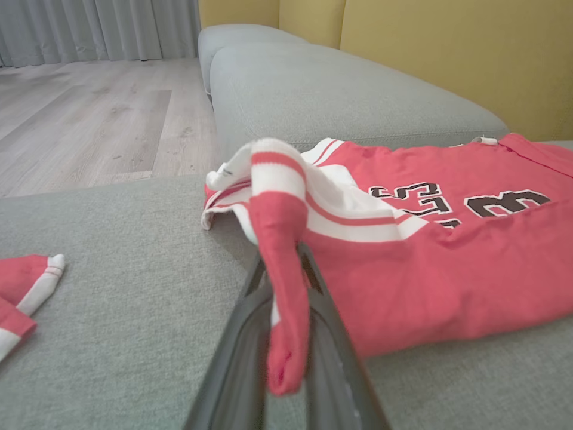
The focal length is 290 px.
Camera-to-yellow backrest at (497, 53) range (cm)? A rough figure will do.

Maybe 65 centimeters.

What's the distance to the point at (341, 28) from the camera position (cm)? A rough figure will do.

140 centimeters or so.

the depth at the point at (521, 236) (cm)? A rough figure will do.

19 centimeters or so.

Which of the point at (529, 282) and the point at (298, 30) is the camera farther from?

The point at (298, 30), by depth.

